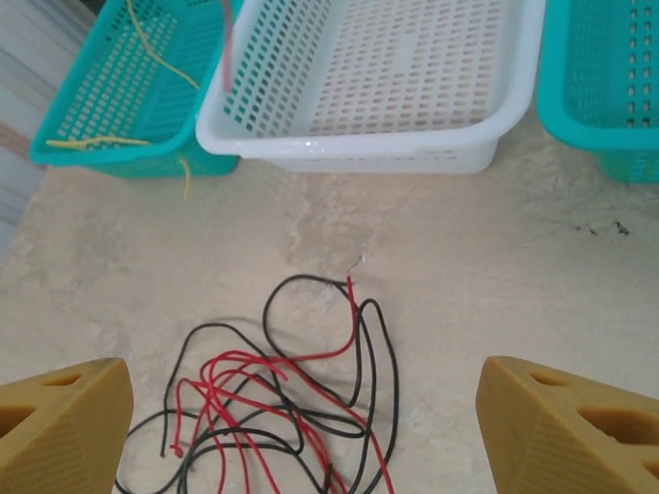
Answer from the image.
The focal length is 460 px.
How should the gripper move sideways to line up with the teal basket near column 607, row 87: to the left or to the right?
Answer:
right
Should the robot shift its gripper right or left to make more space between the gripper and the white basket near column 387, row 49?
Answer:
left
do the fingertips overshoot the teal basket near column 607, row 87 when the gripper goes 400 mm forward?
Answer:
Yes.
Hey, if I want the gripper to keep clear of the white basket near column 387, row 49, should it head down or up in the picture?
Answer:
down
